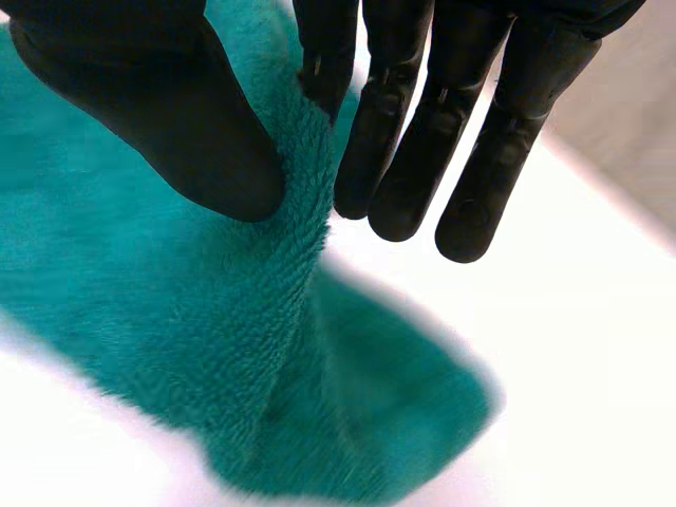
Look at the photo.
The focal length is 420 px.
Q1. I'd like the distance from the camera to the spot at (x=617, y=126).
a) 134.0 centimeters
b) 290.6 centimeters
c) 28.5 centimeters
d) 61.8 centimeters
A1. d

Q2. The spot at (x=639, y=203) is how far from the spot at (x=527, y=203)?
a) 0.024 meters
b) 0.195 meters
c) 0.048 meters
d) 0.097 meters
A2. b

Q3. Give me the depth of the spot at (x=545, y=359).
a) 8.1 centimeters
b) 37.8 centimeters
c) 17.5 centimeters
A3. b

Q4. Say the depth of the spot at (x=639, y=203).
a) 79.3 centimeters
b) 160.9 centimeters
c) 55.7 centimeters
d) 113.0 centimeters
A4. c

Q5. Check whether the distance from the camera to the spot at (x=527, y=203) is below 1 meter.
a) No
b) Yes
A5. b

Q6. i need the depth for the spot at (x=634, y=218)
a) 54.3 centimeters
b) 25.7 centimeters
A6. a

